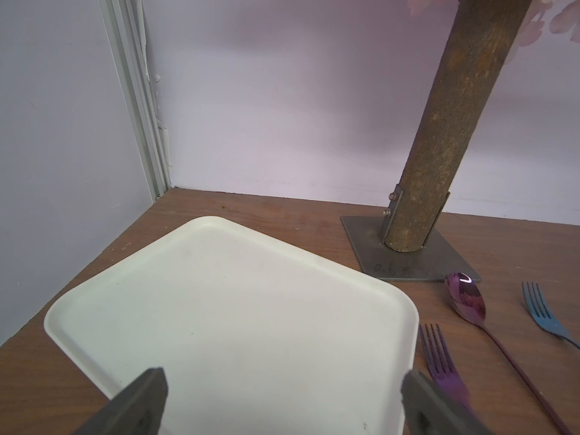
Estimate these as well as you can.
Input: Does the fork near x=540, y=311 lie to the right of the gripper in the frame?
Output: yes
Input: With a reach of 20 centimetres from the fingertips, would the gripper be unable to touch the spoon near x=463, y=292 without moving the arm?
Output: yes
Input: Given a maximum fingertip travel of 40 centimetres, is the white tray near x=279, y=337 out of reach of the gripper?
Output: no
Input: Is 40 centimetres forward too far, in the sense that the gripper's fingertips would go past the fork near x=540, y=311?
Output: yes
